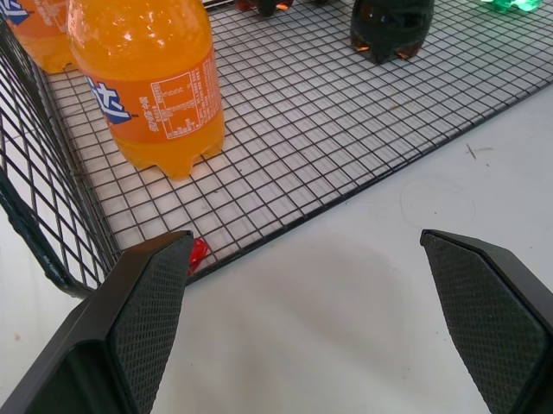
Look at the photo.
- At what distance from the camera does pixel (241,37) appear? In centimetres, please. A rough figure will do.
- Around 30 cm.
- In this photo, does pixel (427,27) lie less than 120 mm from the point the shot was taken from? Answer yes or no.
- No
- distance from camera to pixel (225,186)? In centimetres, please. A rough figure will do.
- Roughly 20 cm.
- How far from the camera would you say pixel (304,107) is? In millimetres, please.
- It's roughly 239 mm from the lens.
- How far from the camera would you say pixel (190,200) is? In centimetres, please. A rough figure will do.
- 19 cm.
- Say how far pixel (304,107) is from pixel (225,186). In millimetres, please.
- Estimated: 87 mm.
